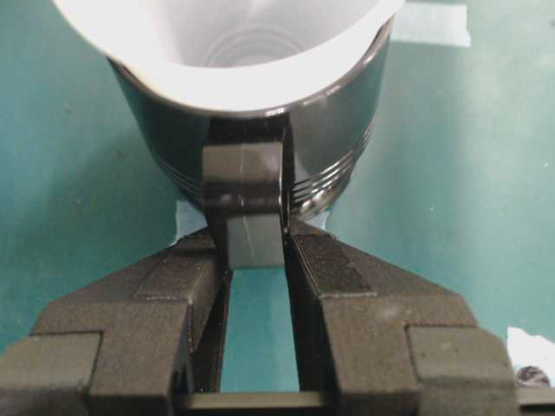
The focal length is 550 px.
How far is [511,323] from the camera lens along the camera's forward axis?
7.10 inches

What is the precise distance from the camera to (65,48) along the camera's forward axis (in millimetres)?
209

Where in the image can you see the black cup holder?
[329,146]

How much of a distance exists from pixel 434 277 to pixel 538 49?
0.332ft

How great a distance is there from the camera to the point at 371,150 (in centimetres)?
19.8

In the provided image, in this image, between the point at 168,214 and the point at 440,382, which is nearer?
the point at 440,382

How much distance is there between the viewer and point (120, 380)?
7.3 centimetres

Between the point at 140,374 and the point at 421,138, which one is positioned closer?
the point at 140,374

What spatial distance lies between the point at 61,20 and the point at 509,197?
0.589 feet

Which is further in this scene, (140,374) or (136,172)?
(136,172)

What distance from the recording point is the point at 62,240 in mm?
187

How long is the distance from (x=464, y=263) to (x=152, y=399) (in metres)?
0.14

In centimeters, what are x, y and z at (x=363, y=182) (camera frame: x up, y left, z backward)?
(0.8, -3.4, -19.4)

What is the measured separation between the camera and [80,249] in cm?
18.6

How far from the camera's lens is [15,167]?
0.638 ft

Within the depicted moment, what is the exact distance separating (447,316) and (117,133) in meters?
0.15

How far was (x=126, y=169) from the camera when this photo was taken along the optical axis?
19.5 centimetres

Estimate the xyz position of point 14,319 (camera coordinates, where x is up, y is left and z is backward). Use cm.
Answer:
(-3.7, 8.2, -17.9)
